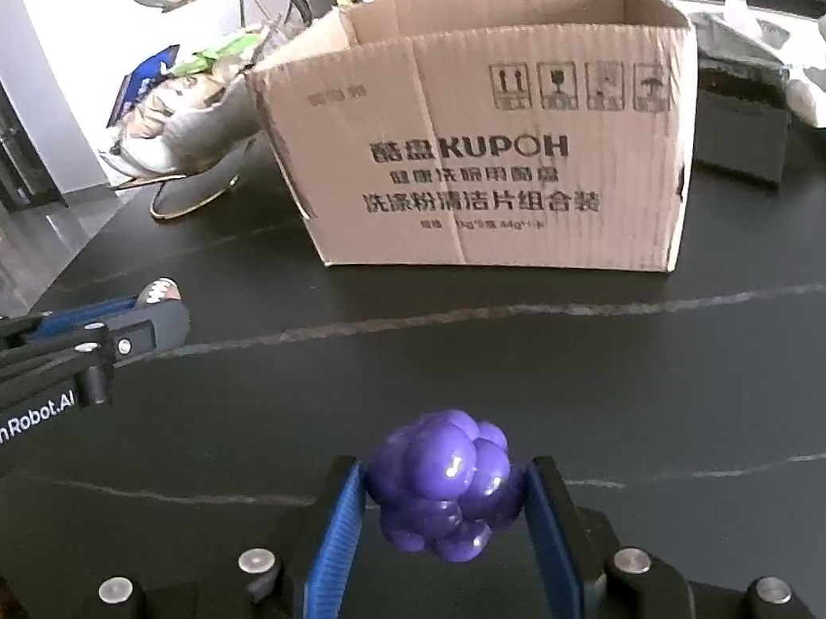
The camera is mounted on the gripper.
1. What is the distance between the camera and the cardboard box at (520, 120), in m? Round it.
0.22 m
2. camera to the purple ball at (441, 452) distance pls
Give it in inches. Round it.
4 in
